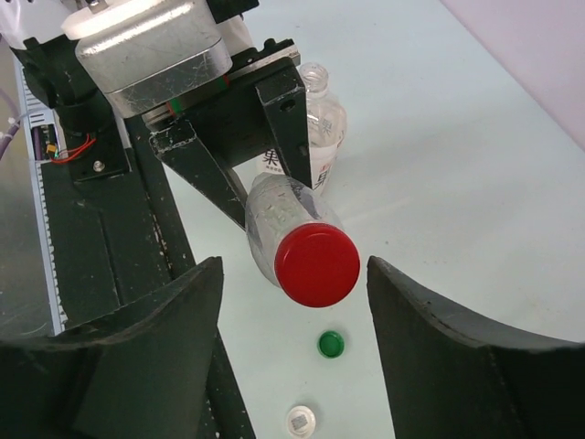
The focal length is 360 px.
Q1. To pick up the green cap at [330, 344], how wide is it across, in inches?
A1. Approximately 1.2 in.

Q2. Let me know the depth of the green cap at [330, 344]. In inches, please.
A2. Approximately 16.2 in.

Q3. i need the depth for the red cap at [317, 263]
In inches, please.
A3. Approximately 5.1 in.

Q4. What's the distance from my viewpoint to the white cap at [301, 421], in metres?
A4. Approximately 0.373 m.

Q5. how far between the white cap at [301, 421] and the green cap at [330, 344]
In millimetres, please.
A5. Approximately 86 mm.

